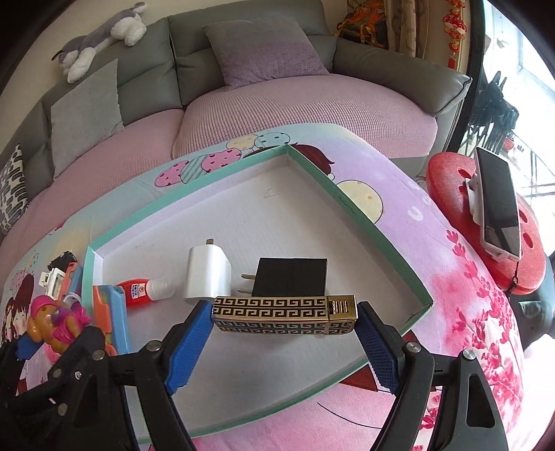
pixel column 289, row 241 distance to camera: 19.6 centimeters
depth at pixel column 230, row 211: 22.4 centimeters
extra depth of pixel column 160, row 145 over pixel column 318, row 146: 14.1 centimeters
